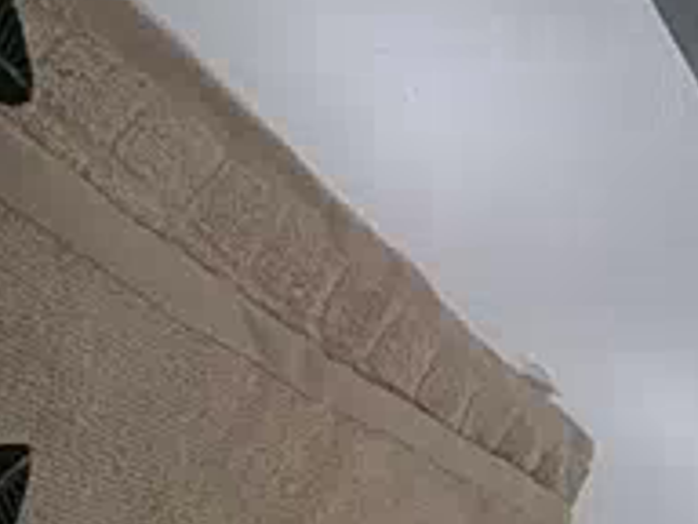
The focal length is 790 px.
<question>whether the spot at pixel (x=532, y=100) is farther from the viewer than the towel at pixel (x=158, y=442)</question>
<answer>Yes.</answer>
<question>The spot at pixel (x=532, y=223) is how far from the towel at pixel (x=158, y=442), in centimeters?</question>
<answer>Looks like 19.4 centimeters.</answer>
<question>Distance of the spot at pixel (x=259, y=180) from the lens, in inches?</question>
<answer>That's 9.8 inches.</answer>
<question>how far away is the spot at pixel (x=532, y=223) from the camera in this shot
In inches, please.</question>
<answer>Its depth is about 13.9 inches.</answer>
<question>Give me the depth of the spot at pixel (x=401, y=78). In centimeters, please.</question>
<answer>29.6 centimeters, roughly.</answer>
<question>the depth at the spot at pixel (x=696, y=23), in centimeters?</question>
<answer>I'd estimate 192.5 centimeters.</answer>
